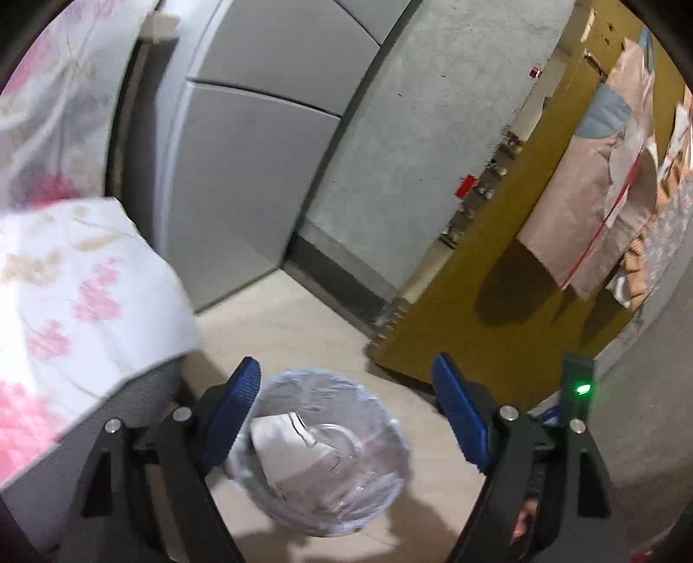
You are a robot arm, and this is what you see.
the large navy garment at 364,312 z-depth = no large navy garment in view
